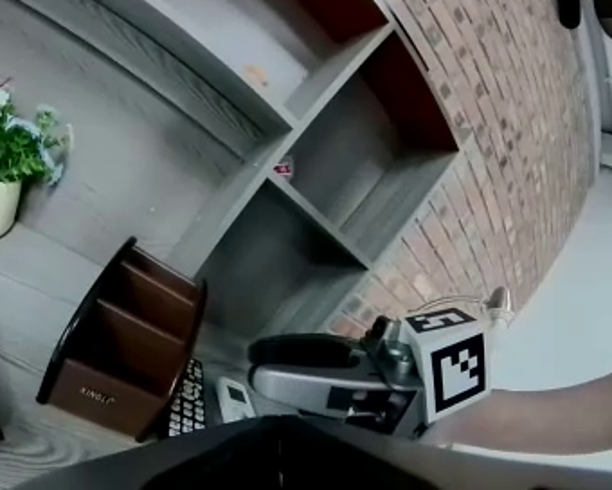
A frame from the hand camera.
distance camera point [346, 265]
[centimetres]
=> Depth: 50.1 cm.
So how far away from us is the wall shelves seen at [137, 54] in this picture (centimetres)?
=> Depth: 29.7 cm.
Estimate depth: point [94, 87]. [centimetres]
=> It's 29.6 cm away.
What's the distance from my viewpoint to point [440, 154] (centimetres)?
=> It's roughly 49.4 cm from the lens.
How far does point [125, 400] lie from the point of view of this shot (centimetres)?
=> It's about 16.5 cm away.
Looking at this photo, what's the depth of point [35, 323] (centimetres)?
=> The depth is 19.1 cm.
